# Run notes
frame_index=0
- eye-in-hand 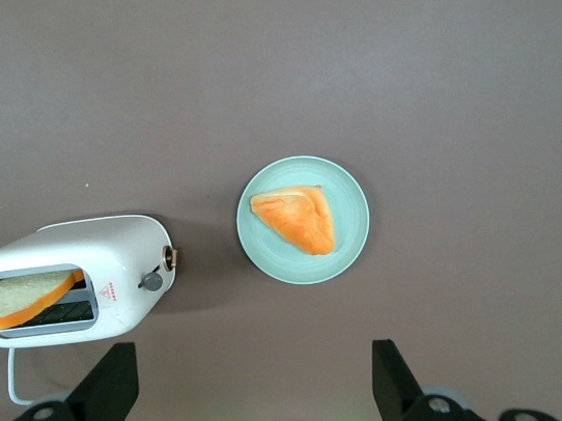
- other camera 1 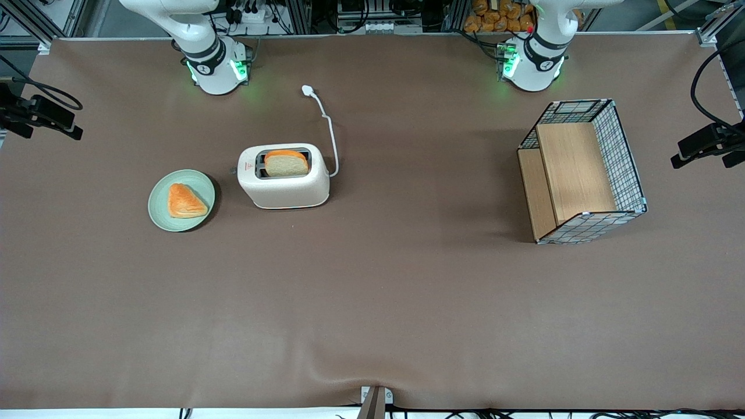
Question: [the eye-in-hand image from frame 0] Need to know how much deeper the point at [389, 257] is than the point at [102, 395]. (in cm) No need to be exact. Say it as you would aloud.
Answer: Fifty-two centimetres

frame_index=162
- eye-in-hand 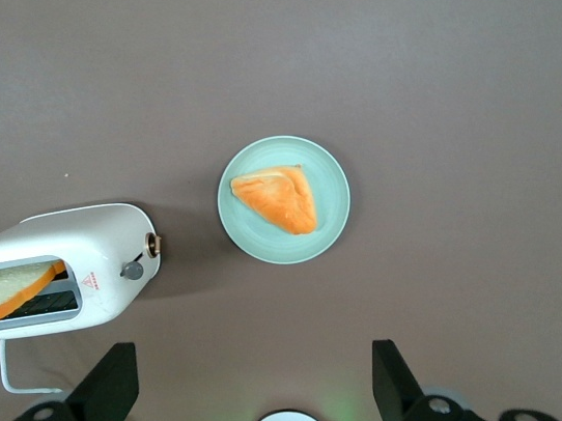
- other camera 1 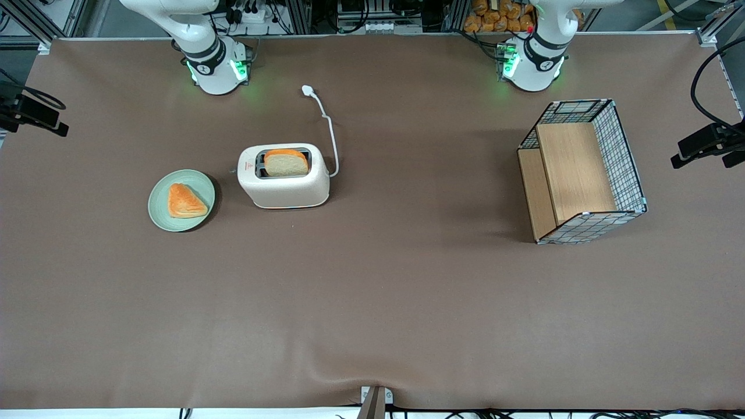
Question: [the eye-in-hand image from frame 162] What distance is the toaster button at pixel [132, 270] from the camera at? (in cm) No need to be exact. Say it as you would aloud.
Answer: Fifty-one centimetres

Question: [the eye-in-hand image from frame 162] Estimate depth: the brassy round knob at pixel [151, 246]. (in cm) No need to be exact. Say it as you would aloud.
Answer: Sixty centimetres

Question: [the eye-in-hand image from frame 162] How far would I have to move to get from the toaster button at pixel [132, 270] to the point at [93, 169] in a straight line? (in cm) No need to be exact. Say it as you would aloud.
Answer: Twenty-one centimetres

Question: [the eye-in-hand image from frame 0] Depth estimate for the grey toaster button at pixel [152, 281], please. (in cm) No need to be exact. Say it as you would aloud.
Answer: Fifty centimetres

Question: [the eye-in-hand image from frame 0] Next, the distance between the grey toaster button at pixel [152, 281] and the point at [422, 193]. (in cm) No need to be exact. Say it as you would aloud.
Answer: Forty-one centimetres

